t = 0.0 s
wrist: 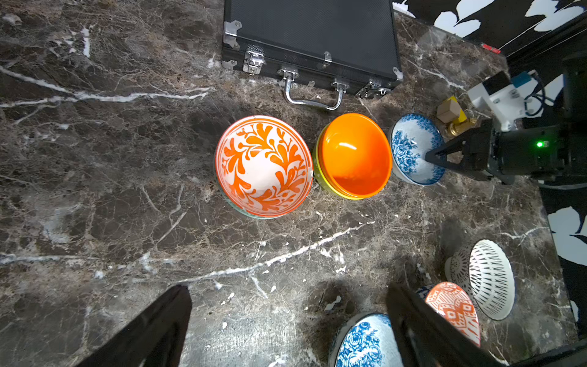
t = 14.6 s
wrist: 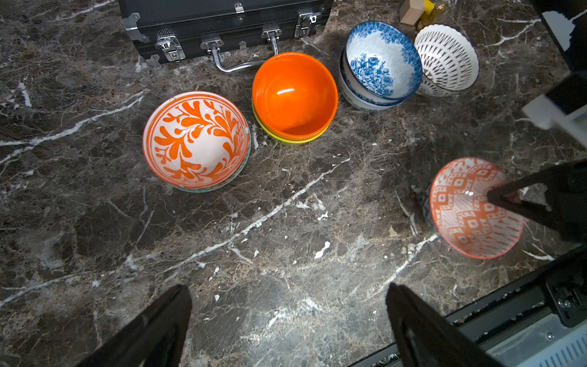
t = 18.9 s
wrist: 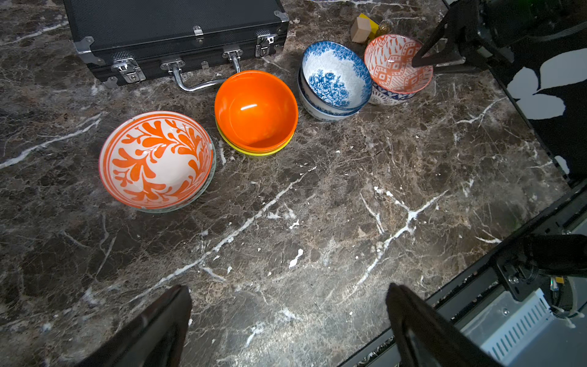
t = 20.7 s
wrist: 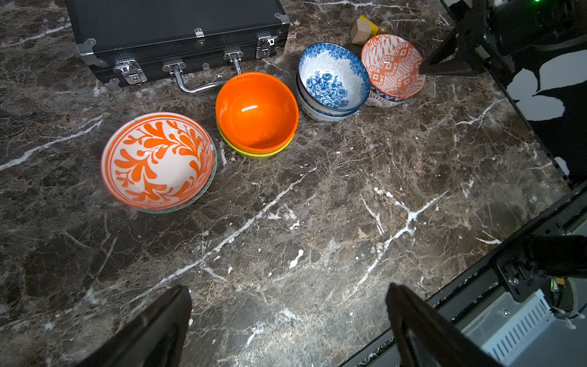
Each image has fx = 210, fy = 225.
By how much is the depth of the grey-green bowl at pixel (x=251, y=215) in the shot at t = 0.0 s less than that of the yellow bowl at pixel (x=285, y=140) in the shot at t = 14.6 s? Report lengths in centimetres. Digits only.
4.6
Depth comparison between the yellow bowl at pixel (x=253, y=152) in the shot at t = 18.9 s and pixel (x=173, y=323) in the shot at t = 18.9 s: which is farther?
yellow bowl at pixel (x=253, y=152) in the shot at t = 18.9 s
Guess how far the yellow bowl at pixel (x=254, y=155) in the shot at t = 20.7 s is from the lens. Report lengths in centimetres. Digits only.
27.1
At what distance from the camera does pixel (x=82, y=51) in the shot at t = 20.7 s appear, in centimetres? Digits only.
25.4
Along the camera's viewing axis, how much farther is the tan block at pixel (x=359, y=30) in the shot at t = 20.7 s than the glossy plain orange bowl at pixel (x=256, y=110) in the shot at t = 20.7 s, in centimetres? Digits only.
10.8
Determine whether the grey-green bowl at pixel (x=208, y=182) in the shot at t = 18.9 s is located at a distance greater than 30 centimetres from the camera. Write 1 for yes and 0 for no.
0
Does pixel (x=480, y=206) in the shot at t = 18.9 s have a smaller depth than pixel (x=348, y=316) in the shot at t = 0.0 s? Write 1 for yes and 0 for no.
0
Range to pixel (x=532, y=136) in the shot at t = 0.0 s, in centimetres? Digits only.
24.6
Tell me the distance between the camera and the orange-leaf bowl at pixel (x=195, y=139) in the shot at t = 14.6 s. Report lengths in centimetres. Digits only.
27.4
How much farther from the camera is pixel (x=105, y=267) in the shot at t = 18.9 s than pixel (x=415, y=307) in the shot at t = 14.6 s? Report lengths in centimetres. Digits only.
17.1
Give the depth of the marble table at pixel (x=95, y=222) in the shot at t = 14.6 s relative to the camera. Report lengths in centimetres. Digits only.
26.3
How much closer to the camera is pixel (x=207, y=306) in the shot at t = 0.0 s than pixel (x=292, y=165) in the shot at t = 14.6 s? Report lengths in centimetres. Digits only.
6.7
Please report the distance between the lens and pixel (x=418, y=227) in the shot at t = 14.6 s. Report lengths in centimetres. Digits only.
31.5
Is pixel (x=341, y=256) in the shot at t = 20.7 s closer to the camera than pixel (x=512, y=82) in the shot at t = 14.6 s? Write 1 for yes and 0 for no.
1
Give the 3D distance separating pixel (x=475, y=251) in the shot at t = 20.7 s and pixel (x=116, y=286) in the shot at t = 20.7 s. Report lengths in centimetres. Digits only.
54.6
